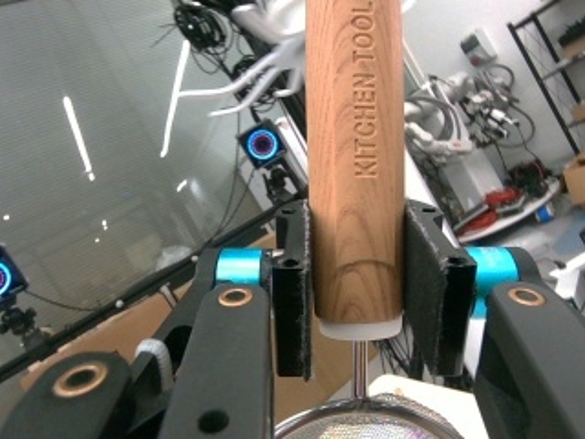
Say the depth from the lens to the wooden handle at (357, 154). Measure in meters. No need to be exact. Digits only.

0.09

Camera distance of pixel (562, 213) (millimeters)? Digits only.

2509

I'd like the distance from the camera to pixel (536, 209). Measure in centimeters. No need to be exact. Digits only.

256

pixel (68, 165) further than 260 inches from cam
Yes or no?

no

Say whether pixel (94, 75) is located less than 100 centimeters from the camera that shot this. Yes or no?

no

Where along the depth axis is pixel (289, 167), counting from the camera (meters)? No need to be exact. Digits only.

1.37

